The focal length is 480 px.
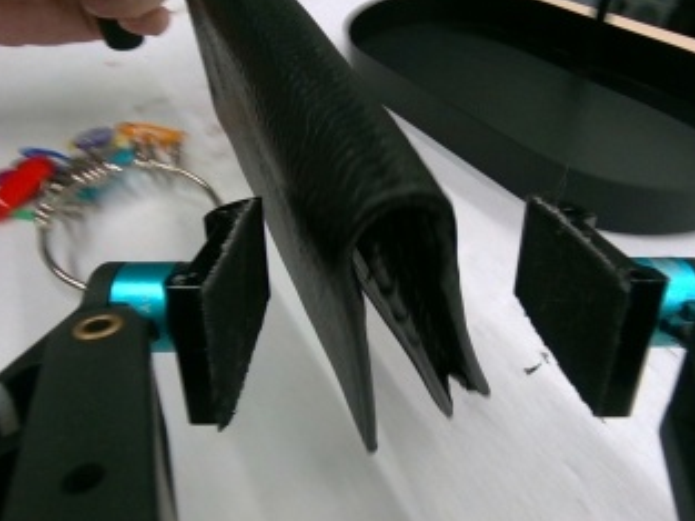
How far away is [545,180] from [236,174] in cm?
17.0

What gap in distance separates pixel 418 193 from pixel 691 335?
0.047m

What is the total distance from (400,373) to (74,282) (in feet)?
0.491

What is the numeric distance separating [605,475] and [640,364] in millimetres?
100

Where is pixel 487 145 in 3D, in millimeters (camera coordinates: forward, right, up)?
(255, 74, 61)

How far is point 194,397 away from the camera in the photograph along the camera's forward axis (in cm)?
8.1

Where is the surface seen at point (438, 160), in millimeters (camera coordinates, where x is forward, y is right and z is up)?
(280, 53, 58)

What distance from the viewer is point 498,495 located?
15.4cm

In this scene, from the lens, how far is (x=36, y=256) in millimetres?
245

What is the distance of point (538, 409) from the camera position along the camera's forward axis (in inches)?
6.81

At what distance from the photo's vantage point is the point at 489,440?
0.167 m

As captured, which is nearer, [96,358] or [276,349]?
[96,358]

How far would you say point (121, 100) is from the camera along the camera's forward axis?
359 millimetres

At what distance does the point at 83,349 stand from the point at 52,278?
0.199m

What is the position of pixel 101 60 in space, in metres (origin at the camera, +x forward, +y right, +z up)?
(0.412, -0.210, 0.171)

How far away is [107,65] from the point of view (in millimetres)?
404

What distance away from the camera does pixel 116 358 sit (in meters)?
0.065

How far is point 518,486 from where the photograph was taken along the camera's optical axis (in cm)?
15.5

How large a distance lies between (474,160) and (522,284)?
171mm

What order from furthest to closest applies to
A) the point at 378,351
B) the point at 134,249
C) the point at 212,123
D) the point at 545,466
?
the point at 212,123 > the point at 134,249 > the point at 378,351 > the point at 545,466

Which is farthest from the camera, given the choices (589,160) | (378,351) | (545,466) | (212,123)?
(212,123)

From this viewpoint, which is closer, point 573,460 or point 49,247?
point 573,460

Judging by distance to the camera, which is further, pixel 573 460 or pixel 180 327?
pixel 573 460
